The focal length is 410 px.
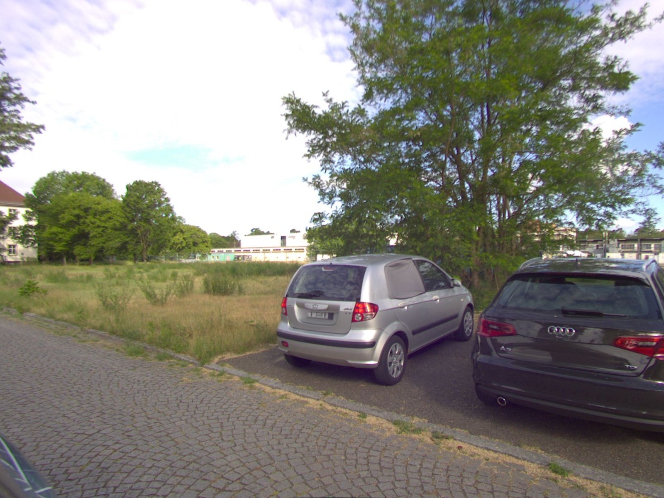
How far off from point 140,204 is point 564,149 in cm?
5300

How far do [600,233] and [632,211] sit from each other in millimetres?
2672

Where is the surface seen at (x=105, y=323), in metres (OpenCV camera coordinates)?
(-4.68, 1.50, 8.66)

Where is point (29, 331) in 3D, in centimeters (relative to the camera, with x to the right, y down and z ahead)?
(-631, 168, 875)

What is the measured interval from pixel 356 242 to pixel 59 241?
222ft

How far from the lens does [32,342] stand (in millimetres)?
7579

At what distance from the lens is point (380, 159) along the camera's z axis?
33.1ft

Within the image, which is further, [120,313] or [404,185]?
[120,313]

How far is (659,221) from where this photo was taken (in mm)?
13030

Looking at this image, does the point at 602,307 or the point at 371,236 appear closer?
the point at 602,307

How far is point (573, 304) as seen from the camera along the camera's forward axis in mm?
3466

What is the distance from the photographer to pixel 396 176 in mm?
8639

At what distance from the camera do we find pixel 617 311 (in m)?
3.08

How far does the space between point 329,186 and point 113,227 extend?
52716mm

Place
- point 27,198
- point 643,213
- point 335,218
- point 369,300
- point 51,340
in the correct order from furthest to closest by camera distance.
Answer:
1. point 27,198
2. point 643,213
3. point 335,218
4. point 51,340
5. point 369,300

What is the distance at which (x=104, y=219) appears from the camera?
61200mm

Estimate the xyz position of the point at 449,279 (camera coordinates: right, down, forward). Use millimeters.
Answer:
(1805, 446, 6345)

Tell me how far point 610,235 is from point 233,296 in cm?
1161

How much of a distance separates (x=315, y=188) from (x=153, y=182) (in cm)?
4993

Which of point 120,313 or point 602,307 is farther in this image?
point 120,313

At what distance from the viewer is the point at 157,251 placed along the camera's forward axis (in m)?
55.5

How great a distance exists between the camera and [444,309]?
19.1ft

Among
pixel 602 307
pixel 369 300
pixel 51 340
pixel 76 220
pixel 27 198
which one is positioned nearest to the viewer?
pixel 602 307
